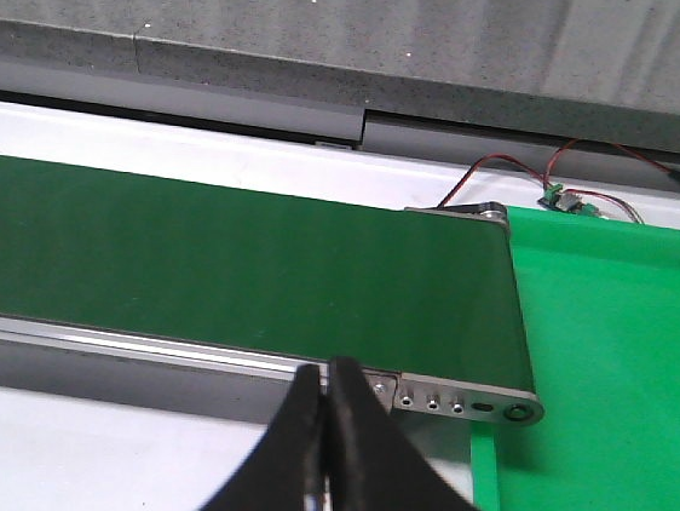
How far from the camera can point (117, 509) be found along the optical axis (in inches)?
13.45

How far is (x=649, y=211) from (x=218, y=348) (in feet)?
1.365

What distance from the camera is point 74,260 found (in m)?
0.373

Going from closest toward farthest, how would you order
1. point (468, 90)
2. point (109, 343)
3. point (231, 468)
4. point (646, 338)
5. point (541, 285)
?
point (109, 343)
point (231, 468)
point (646, 338)
point (541, 285)
point (468, 90)

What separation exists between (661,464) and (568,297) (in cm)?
13.9

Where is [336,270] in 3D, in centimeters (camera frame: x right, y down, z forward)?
(-0.2, 1.0, 38.8)

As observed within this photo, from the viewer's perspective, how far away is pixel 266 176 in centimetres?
55.2

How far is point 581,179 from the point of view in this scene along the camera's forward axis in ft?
1.875

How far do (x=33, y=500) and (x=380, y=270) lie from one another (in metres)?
0.245

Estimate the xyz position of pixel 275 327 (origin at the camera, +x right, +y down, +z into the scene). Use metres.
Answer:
(-0.038, 0.043, 0.351)

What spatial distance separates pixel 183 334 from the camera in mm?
343

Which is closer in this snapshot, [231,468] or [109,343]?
[109,343]

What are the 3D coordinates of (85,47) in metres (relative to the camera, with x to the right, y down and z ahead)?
(-0.230, -0.188, 0.533)

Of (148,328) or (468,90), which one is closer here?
(148,328)

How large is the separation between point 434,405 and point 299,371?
9.56 inches

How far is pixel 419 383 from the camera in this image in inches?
13.00

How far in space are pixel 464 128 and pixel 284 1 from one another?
9.07 inches

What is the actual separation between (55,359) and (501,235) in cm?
30.9

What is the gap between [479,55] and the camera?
558 mm

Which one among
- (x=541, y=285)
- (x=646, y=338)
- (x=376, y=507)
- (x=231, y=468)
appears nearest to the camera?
(x=376, y=507)

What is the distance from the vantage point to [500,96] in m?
0.516

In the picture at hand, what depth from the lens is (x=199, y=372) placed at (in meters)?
0.358
